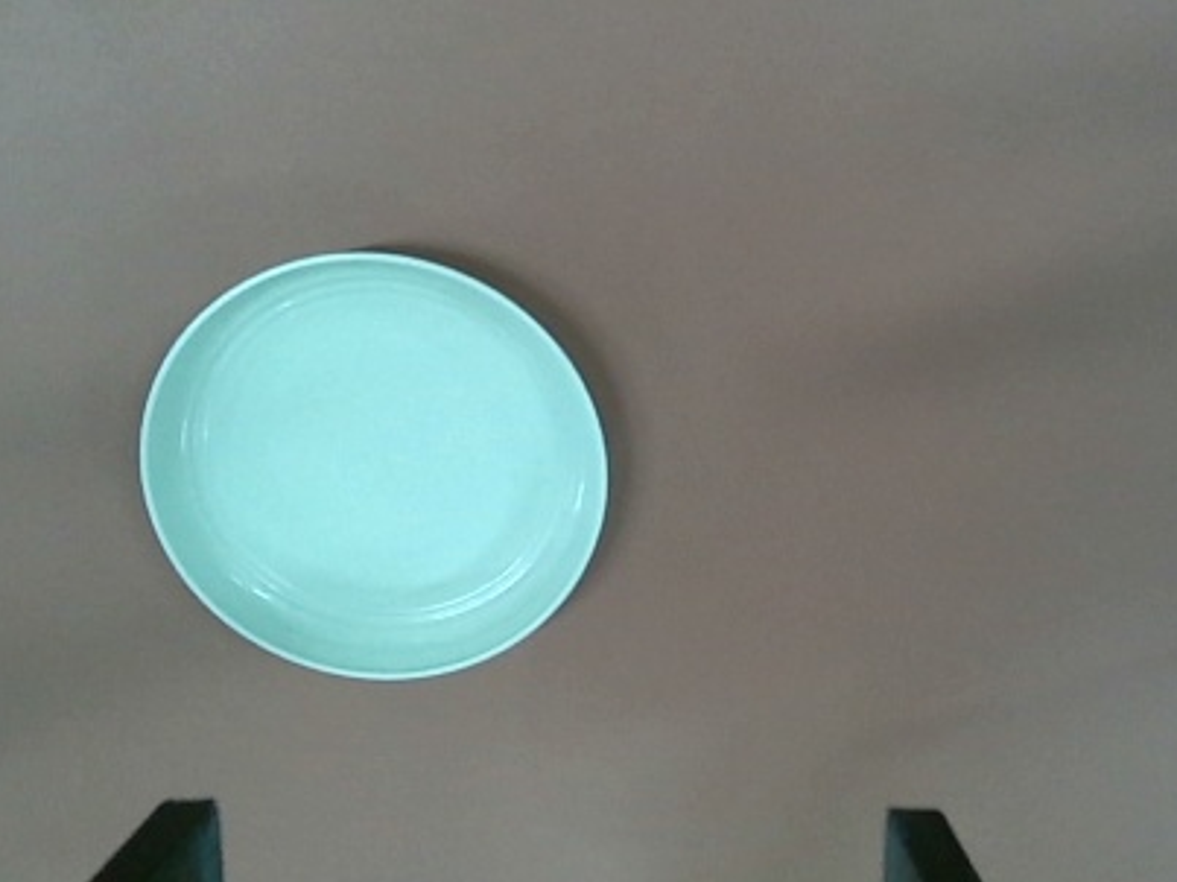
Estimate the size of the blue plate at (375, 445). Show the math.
True size ≈ 19.7 cm
Opposite edges: (141, 467), (606, 467)
Apparent size = 606 - 141 = 465 px
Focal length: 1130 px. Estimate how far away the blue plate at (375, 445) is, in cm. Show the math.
Distance = focal length × true size / apparent size = 1130 × 19.7 / 465 = 47.9 cm
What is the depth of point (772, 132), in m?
0.459
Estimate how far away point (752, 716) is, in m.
0.560
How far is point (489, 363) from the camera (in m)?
0.485
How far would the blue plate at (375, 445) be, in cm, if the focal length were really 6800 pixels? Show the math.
Distance = focal length × true size / apparent size = 6800 × 19.7 / 465 = 288.1 cm
